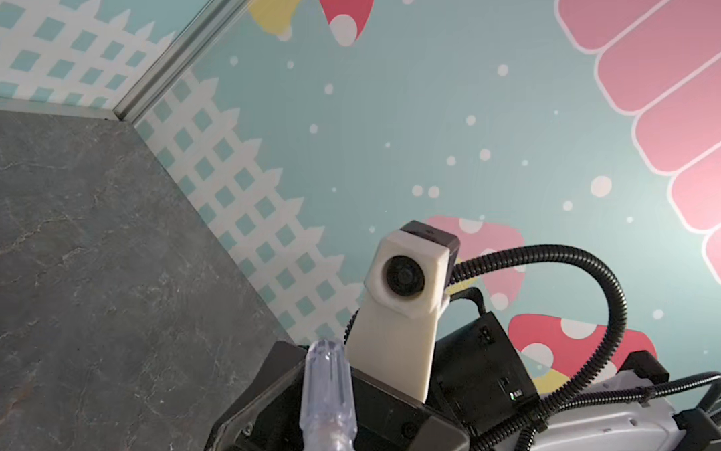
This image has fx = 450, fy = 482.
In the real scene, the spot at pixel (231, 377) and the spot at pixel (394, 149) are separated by 43.1 cm, point to point.
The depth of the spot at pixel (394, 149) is 77.4 cm.
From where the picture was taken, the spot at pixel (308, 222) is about 80.6 cm away.
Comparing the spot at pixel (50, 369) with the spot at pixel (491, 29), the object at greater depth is the spot at pixel (491, 29).
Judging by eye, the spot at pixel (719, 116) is 72.1 cm from the camera.
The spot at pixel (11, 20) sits 48.4 cm from the camera.
